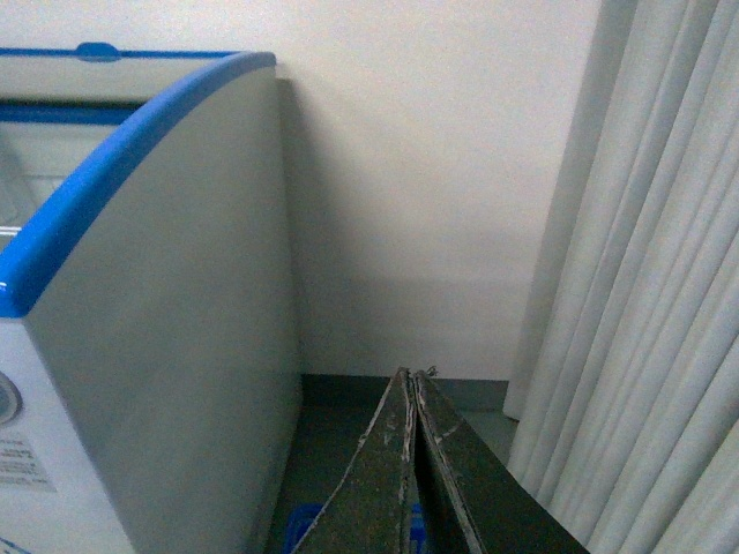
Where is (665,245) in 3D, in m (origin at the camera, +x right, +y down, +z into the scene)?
(0.316, -0.040, 0.487)

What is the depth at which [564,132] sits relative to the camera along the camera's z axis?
2.374 feet

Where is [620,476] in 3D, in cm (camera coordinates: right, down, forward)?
(31.8, 24.6, 57.8)

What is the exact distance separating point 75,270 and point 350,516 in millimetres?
293

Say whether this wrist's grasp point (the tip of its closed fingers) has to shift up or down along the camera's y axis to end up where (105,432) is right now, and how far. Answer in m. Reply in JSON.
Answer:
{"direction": "down", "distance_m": 0.085}

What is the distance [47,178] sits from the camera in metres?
0.68

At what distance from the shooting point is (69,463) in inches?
12.47

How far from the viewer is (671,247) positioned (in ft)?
1.56

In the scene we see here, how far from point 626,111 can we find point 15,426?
25.81 inches

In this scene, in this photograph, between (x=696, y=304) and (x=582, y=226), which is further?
(x=582, y=226)

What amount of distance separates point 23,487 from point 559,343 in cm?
67.3

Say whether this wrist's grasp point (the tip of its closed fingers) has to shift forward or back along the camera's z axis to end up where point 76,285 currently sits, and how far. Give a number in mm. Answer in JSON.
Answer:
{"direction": "forward", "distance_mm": 189}

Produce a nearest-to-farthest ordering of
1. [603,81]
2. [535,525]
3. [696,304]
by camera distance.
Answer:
1. [535,525]
2. [696,304]
3. [603,81]

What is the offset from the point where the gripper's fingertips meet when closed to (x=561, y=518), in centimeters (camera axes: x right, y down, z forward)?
(29.5, 35.1, 61.9)

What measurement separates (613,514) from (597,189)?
42.0 centimetres

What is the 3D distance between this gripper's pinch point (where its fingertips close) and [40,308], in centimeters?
25.3

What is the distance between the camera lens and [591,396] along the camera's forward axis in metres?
0.66

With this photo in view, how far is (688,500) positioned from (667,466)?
3.4 centimetres

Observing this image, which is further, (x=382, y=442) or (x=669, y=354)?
(x=669, y=354)

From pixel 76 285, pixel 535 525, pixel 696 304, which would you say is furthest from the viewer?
pixel 696 304

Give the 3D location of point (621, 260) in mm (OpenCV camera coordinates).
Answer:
(315, -28, 572)

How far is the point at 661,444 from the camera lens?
0.48 m

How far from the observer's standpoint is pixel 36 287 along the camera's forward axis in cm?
25.6

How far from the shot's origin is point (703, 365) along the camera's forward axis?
1.388 feet

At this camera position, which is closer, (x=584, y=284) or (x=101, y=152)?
(x=101, y=152)

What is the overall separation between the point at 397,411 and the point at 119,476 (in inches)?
13.82

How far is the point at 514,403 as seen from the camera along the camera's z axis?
1039 mm
